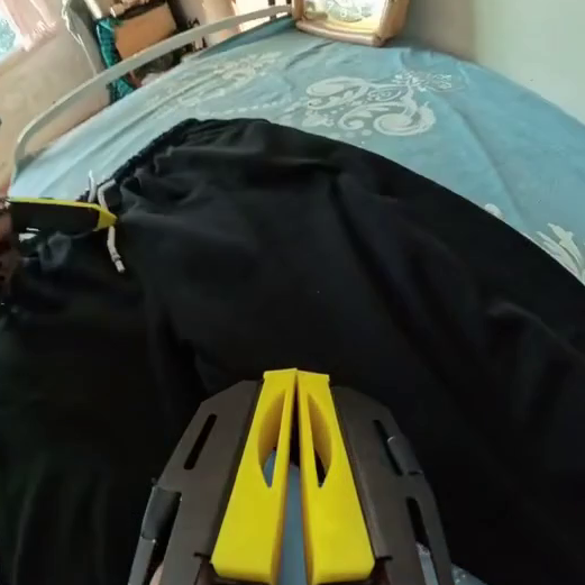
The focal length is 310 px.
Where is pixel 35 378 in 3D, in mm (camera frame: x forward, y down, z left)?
(222, 60, 233)

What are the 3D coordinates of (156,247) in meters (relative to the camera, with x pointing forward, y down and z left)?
(0.276, -0.045, 0.121)

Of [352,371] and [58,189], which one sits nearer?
[352,371]

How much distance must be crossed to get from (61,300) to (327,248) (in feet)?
0.846

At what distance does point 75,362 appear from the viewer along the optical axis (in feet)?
0.742

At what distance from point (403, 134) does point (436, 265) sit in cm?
20.8

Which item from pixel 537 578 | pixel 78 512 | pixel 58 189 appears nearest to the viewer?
pixel 537 578

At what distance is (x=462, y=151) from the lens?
30.6cm

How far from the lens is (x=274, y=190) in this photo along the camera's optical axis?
11.53 inches

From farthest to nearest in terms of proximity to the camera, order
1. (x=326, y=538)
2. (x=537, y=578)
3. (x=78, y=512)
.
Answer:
(x=78, y=512)
(x=537, y=578)
(x=326, y=538)

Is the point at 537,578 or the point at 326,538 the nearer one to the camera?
the point at 326,538

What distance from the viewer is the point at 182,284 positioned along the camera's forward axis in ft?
0.789

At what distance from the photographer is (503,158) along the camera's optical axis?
0.293 meters

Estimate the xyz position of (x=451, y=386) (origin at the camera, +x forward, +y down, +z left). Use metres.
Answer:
(0.165, 0.051, -0.094)

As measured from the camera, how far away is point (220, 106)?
1.540 ft

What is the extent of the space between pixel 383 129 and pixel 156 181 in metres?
0.258

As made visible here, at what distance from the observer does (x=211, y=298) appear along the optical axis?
0.227m

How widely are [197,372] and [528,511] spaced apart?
0.222m

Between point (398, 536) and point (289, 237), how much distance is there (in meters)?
0.226

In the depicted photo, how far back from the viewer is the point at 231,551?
0.048m

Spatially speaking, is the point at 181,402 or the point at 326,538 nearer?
the point at 326,538

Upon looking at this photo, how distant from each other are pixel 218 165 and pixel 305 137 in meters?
0.093

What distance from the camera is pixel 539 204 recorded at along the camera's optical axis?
9.83 inches
